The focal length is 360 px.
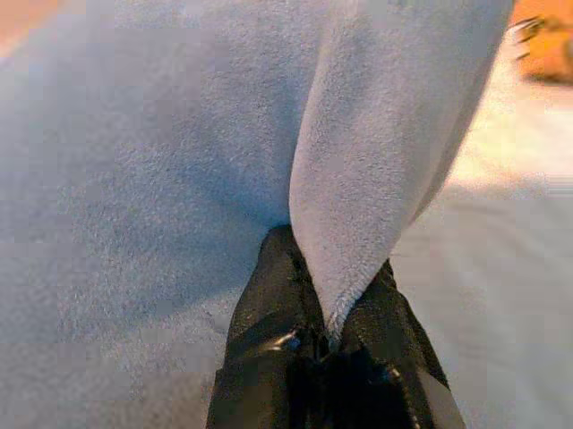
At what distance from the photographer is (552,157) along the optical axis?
32.5cm

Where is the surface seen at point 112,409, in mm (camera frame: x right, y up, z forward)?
(-32, -37, 67)

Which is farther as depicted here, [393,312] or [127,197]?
[127,197]

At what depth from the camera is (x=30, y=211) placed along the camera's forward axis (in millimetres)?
81

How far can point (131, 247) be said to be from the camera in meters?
0.082

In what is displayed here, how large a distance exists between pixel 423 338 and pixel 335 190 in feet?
0.104

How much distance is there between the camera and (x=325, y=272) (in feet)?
0.225

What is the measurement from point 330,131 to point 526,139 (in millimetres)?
368

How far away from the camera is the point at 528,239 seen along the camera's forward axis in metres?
0.277

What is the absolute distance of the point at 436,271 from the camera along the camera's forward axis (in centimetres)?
29.5

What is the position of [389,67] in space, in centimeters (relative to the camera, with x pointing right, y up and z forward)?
(2.3, 3.2, 7.8)

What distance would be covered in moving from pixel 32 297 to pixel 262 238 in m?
0.051

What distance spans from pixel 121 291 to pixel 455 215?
0.315 m

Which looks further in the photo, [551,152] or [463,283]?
[551,152]

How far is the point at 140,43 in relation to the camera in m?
0.091

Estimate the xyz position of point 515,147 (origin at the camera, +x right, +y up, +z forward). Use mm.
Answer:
(228, 66, 359)

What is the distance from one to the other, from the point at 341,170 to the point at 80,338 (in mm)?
64

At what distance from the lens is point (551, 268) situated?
25.1cm

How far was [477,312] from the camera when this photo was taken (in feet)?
0.832

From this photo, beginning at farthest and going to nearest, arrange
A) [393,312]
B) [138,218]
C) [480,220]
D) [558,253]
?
[480,220] → [558,253] → [138,218] → [393,312]

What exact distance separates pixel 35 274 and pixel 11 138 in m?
0.034

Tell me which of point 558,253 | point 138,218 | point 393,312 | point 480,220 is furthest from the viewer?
point 480,220
